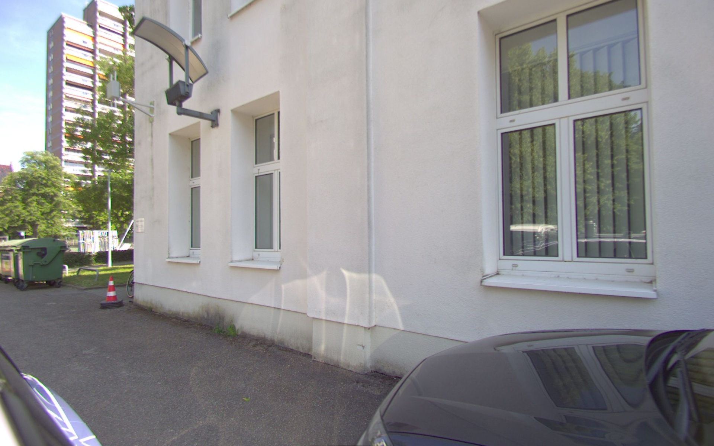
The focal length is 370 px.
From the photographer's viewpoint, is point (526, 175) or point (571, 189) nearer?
point (571, 189)

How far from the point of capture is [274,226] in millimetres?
5415

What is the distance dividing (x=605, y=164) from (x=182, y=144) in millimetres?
6711

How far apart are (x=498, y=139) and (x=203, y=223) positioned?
5.27 m

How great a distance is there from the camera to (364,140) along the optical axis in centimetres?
377

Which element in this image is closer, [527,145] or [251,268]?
[527,145]

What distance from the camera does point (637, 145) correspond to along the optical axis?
10.6 ft

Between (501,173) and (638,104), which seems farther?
(501,173)

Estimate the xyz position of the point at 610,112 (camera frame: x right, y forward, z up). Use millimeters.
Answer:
(2034, 2913, 832)

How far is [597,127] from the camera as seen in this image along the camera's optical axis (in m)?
3.28

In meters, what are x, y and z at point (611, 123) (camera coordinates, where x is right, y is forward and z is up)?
(2.32, 3.31, 0.85)

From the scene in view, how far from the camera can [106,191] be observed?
20296mm

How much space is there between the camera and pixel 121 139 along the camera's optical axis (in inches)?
717

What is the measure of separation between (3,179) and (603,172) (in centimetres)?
6286

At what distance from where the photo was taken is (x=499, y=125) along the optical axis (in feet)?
11.2

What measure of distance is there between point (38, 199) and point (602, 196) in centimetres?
6025

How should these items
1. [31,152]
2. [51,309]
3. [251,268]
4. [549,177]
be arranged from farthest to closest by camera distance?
[31,152]
[51,309]
[251,268]
[549,177]

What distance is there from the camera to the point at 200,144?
6.07 meters

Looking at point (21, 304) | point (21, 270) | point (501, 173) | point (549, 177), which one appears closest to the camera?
point (501, 173)

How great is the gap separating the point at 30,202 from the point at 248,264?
5567 cm

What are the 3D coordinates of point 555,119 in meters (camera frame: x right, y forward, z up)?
(1.73, 3.14, 0.84)

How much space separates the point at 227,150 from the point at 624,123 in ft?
15.9

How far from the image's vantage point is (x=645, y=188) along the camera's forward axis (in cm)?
319
